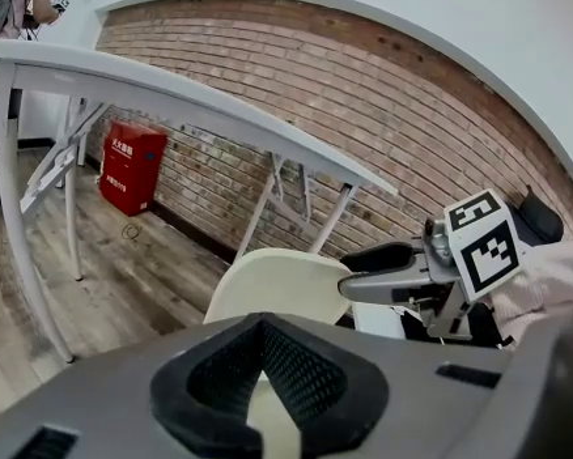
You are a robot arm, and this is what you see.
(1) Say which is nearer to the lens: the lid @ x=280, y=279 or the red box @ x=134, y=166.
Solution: The lid.
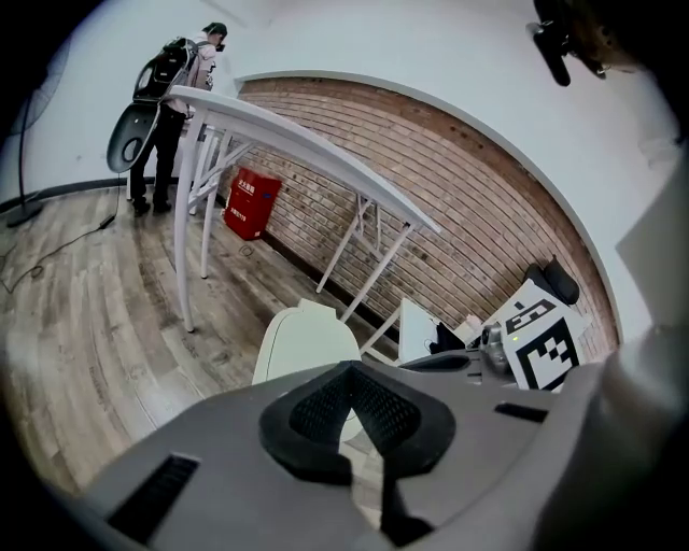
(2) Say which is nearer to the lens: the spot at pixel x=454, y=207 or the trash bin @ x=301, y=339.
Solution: The trash bin @ x=301, y=339.
